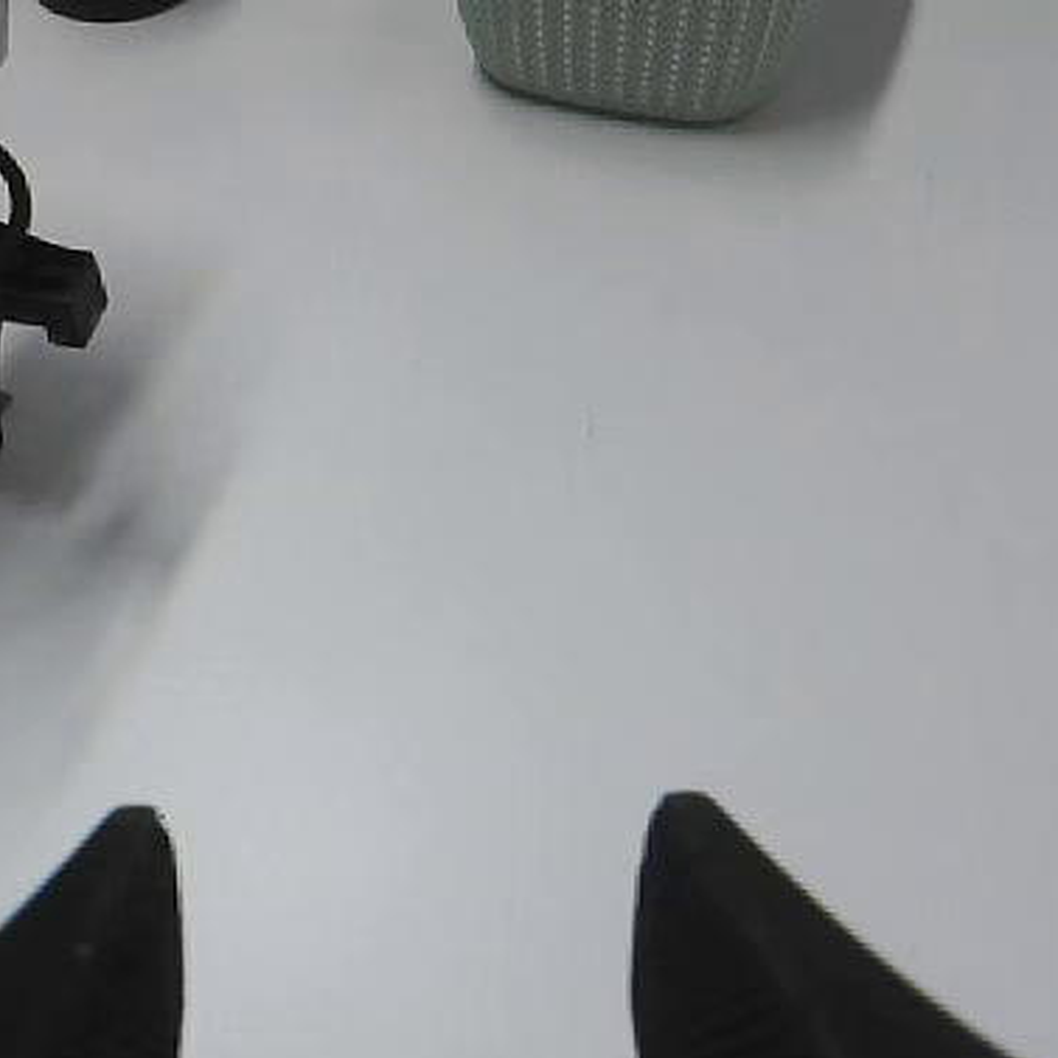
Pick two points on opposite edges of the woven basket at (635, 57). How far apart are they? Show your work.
True size ≈ 11.5 cm
Opposite edges: (481, 61), (792, 61)
Apparent size = 792 − 481 = 311 px
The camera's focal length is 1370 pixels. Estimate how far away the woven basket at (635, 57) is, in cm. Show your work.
Distance from the camera = focal length × true size ÷ apparent size = 1370 × 11.5 ÷ 311 = 50.7 cm
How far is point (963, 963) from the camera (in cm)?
34.0
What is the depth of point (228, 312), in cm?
47.6
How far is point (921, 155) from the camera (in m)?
0.510
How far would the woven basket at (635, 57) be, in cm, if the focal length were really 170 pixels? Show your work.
Distance from the camera = focal length × true size ÷ apparent size = 170 × 11.5 ÷ 311 = 6.3 cm
